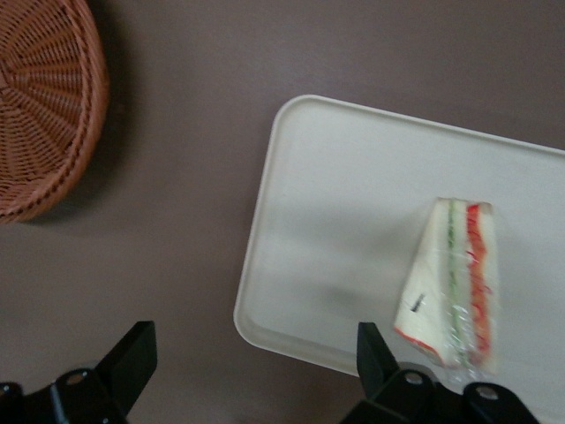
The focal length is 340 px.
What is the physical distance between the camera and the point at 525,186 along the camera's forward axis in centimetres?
30.3

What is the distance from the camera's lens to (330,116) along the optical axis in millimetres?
319

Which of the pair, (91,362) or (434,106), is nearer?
(434,106)

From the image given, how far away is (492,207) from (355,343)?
0.626 ft

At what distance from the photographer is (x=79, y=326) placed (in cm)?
42.1

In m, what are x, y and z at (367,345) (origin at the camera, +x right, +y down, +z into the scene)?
(0.031, 0.048, 0.126)

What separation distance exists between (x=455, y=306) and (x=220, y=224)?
0.757 ft

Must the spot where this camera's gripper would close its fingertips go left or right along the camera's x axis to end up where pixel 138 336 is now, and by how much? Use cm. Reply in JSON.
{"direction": "left", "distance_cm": 4.4}

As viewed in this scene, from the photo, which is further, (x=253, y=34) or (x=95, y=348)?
(x=95, y=348)

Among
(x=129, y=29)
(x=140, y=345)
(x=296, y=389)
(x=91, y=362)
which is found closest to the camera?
(x=140, y=345)

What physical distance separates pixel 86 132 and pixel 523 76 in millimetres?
381

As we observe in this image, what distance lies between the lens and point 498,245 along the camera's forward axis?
0.318 m

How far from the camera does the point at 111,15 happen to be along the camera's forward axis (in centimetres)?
33.1

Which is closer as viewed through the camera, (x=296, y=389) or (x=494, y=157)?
(x=494, y=157)

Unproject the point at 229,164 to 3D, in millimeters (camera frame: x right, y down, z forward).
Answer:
(-55, -52, 345)

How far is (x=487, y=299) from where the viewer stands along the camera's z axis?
254 mm

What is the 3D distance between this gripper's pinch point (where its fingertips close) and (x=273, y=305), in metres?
0.211

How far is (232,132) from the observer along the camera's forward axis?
338mm

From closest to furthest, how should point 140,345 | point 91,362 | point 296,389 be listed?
1. point 140,345
2. point 296,389
3. point 91,362

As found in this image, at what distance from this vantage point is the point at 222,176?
1.145 feet

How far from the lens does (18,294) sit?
425 mm

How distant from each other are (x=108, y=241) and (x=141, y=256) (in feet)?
0.141

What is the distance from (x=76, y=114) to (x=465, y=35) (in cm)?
37.3

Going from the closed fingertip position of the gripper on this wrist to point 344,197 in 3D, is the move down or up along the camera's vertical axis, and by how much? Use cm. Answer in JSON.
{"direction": "up", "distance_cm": 7.1}

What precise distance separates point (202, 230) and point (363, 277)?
6.87 inches

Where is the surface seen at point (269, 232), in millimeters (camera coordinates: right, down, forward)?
(-16, 17, 353)

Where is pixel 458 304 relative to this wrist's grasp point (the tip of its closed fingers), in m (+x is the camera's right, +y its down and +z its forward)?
(0.144, 0.014, 0.094)
